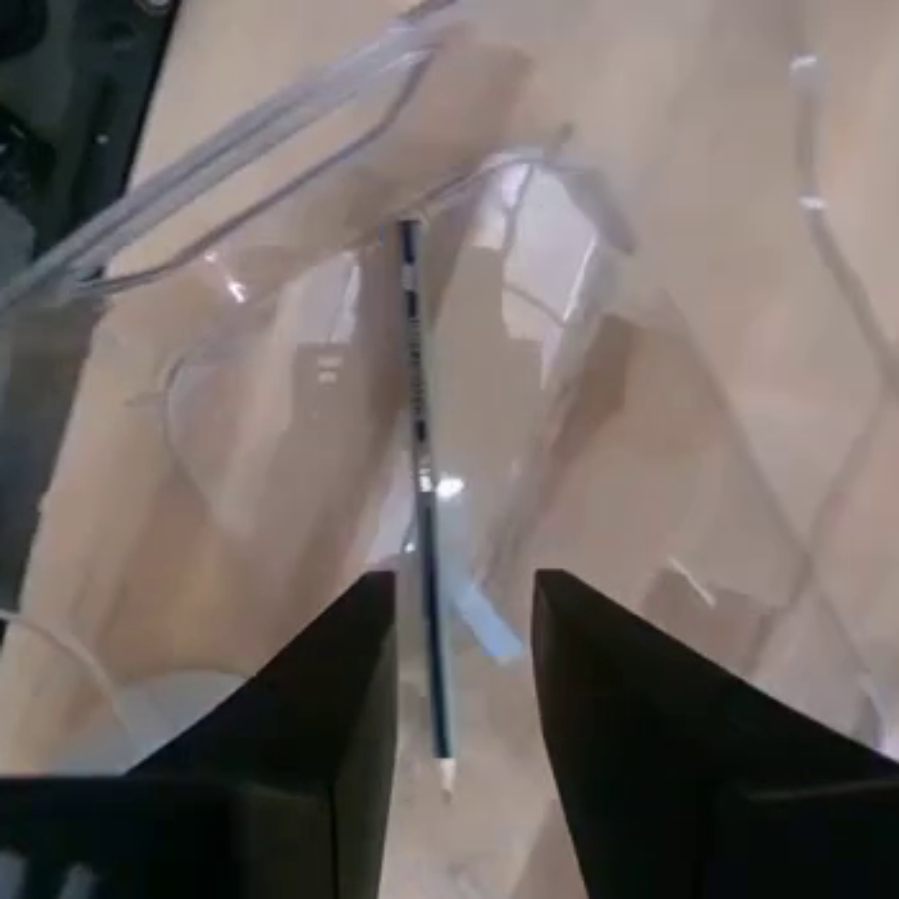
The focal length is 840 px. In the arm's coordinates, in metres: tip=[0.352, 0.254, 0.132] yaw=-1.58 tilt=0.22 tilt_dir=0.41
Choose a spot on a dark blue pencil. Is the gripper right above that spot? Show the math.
Dark blue pencil: pixel (423, 487)
Going straight down, the gripper lands at: (473, 451)
Offset right in the picture ≈ -0.014 m
Offset up in the picture ≈ -0.012 m
Picture right, in the arm's axes = (cos(yaw), sin(yaw)) = (cos(-1.58), sin(-1.58)) = (-0.009, -1.000)
Picture up, in the arm's axes = (-sin(yaw), cos(yaw)) = (1.000, -0.009)
Move = offset right × picture right + offset up × picture up = -0.014 × (-0.009, -1.000) + (-0.012) × (1.000, -0.009) = (-0.012, 0.014) m
Goal = tip + move = (0.352, 0.254) + (-0.012, 0.014) = (0.340, 0.268) m
Distance to move = √((-0.012)² + 0.014²) = 0.018 m
Lined up (within 0.02 m)? 0.018 < 0.02, so yes
